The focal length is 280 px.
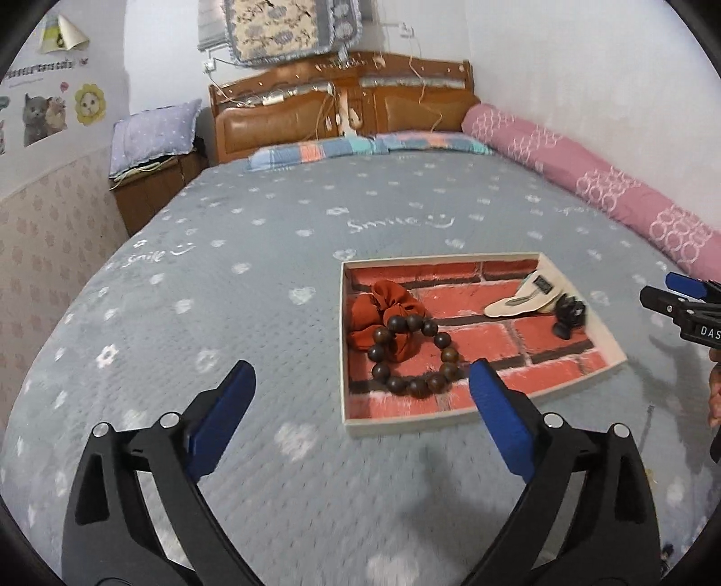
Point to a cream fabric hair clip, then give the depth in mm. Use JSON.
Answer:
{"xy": [525, 295], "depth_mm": 332}

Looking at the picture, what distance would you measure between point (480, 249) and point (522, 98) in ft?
4.46

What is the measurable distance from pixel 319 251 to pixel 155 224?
674 millimetres

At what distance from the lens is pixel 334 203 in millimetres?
696

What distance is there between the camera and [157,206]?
4.301 feet

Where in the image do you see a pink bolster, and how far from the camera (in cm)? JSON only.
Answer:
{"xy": [586, 180], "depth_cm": 69.9}

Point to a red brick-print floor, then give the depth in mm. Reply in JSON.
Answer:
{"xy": [580, 371], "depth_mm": 242}

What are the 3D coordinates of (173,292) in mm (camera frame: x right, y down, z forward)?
(-329, 10, 413)

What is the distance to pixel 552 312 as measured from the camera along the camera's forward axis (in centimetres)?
32.2

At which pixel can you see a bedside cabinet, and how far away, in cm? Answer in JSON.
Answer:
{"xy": [149, 189], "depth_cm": 124.4}

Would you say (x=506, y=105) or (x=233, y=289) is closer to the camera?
(x=233, y=289)

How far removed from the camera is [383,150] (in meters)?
1.24

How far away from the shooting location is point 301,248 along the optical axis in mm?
510

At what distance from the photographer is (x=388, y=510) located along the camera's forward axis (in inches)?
6.51

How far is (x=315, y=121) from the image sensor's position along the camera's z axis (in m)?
1.43

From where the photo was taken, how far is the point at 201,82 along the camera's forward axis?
1.25 meters

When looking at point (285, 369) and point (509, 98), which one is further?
point (509, 98)

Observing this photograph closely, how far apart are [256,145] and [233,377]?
171.0cm

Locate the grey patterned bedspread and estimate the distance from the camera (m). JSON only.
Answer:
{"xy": [225, 271], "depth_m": 0.459}

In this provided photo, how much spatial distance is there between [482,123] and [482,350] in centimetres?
153.1

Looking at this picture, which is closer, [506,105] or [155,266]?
[155,266]

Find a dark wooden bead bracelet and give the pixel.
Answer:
(412, 354)

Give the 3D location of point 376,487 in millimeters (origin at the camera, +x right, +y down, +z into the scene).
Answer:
(13, 162, 183)
